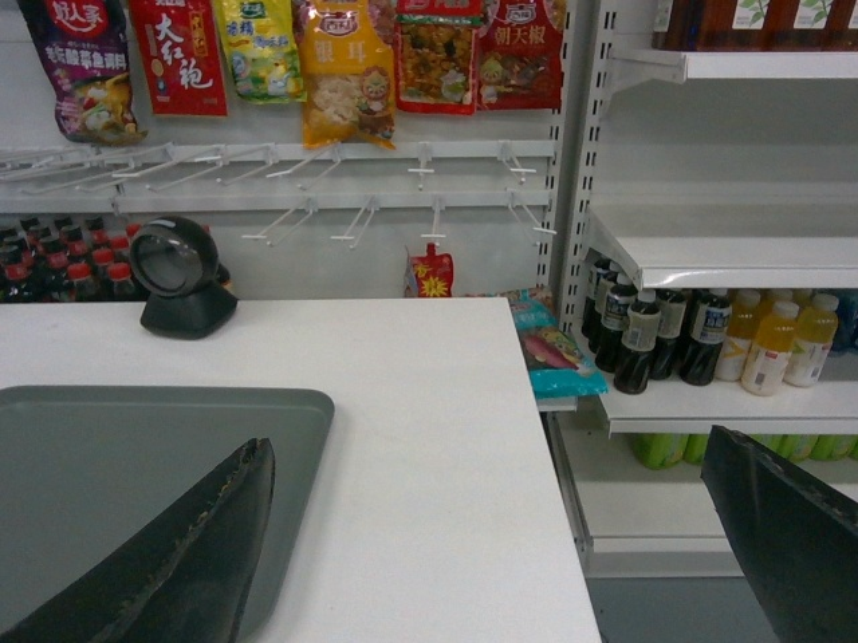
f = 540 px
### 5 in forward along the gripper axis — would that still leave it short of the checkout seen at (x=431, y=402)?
yes

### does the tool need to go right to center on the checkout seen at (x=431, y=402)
no

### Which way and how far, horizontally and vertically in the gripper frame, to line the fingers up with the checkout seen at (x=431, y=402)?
left by 0.9 in / down by 9.7 in

